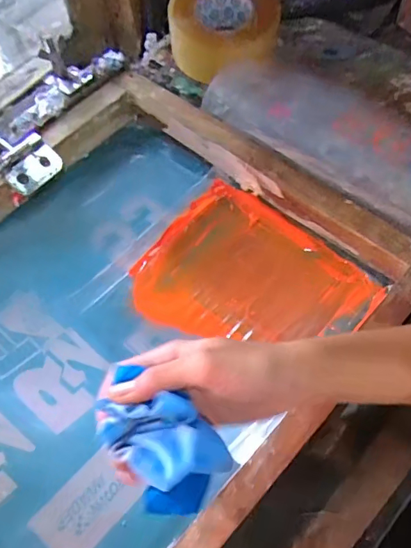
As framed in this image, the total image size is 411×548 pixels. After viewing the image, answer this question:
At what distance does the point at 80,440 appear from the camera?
438 mm

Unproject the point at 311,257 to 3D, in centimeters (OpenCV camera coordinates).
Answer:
(11.8, -1.6, 52.1)

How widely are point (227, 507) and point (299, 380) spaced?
13.5 cm

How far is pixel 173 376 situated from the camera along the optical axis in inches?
11.86

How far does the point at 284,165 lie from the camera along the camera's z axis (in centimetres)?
54.4

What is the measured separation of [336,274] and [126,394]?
29.2 cm

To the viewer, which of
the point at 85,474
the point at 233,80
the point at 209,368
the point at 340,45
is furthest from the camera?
the point at 340,45

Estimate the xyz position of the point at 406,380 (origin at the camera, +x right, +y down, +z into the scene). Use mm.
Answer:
(153, 81, 338)

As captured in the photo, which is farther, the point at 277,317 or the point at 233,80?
the point at 233,80

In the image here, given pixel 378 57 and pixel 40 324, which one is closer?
pixel 40 324

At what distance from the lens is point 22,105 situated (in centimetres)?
67.8

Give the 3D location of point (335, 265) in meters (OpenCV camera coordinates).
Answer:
(0.143, -0.006, 0.513)

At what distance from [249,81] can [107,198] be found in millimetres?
219

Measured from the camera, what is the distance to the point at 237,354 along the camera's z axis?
0.31 meters

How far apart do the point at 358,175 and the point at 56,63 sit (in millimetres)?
377

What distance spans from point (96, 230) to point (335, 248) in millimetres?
269

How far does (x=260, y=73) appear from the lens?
61.8 centimetres

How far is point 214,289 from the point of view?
20.19 inches

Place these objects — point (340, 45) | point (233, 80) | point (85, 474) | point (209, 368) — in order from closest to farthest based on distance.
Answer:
1. point (209, 368)
2. point (85, 474)
3. point (233, 80)
4. point (340, 45)

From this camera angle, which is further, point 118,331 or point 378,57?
point 378,57

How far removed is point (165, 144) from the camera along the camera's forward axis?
62.5 cm

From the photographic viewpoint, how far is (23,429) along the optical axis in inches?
17.68

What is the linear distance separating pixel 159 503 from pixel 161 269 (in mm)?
267
